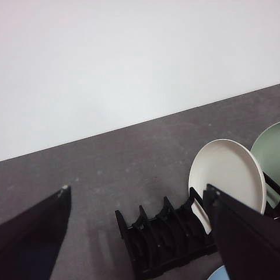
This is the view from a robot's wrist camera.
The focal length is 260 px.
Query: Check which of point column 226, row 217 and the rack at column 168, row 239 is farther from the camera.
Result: That would be the rack at column 168, row 239.
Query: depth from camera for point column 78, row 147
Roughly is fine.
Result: About 865 mm from the camera.
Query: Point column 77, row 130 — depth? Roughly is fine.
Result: That's 888 mm.
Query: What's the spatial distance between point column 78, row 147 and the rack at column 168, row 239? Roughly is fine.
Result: roughly 451 mm
